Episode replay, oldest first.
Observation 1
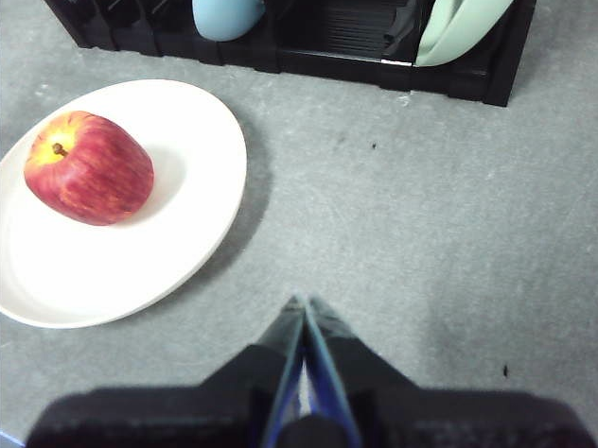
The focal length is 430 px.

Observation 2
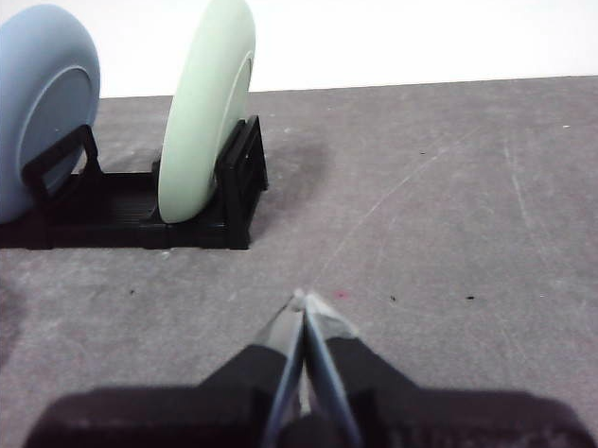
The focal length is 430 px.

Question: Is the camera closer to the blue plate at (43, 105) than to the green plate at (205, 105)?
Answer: No.

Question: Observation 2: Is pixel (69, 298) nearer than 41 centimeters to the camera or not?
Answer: Yes.

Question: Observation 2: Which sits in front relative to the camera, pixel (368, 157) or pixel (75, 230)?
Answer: Pixel (75, 230).

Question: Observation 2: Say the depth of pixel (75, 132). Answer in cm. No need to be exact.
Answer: 42 centimeters.

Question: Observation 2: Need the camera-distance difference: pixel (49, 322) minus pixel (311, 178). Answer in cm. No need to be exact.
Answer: -16 centimeters.

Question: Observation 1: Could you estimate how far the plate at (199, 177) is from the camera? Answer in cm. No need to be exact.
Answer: 32 centimeters.

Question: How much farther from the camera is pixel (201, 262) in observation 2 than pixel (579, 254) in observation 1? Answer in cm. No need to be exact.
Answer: 11 centimeters.

